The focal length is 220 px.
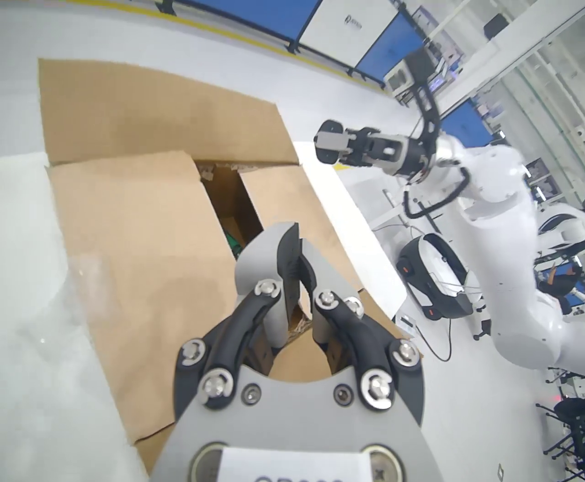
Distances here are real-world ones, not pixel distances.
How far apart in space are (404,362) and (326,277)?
0.05 meters

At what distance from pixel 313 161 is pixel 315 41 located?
3.06 m

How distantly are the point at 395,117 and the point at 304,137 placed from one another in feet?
9.92

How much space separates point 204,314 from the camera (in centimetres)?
19.2

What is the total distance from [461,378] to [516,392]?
134.3 centimetres

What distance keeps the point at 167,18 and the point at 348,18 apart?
7.093ft

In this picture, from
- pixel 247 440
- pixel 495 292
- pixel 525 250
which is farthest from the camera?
pixel 495 292

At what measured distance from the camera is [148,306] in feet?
0.56

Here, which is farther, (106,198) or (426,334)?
(426,334)

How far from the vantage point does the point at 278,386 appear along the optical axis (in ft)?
0.20

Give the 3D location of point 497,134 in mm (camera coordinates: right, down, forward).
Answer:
(4573, -2457, 4679)

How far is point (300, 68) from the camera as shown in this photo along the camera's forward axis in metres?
2.57

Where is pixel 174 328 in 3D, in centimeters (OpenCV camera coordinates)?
(-10.2, 7.3, 17.7)

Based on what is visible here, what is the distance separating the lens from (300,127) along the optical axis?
2.06m

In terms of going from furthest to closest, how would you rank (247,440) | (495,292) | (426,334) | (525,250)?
(426,334), (495,292), (525,250), (247,440)

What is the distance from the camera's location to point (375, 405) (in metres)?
0.05

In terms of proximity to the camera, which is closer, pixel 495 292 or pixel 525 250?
pixel 525 250

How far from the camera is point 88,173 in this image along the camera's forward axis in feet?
0.61

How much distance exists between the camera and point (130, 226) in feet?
0.61

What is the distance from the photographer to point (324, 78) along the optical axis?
2.86 meters

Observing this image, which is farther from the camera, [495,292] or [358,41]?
[358,41]

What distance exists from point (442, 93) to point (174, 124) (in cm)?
630.3

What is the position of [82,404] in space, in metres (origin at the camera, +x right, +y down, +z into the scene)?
(-0.249, 0.188, 0.227)
